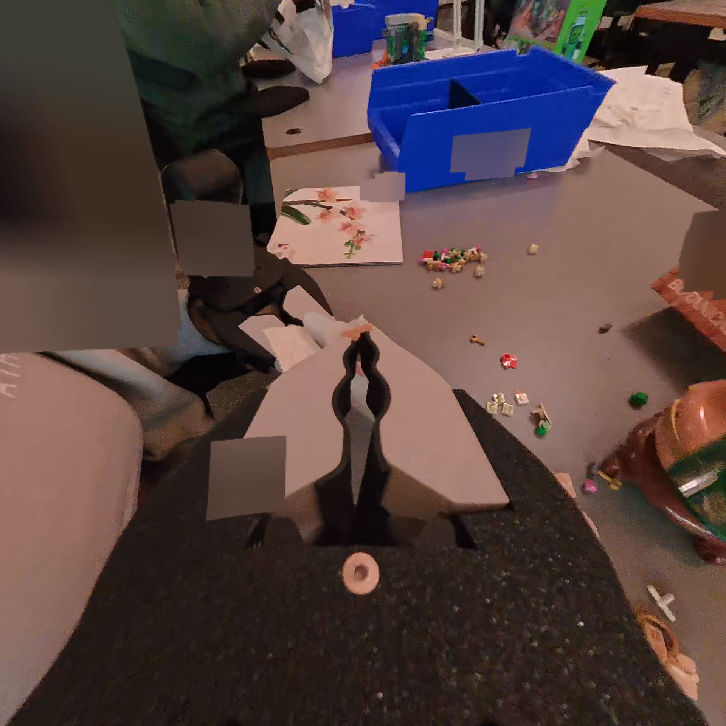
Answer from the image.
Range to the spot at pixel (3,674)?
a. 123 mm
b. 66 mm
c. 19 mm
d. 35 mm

a

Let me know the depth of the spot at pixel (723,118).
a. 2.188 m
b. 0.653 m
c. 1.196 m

a

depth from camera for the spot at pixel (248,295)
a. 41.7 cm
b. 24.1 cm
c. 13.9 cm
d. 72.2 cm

b

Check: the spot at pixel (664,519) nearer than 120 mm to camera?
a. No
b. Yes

a

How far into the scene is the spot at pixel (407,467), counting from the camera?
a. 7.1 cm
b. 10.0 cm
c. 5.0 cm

a

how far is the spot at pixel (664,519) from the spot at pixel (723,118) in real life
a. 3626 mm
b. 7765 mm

a

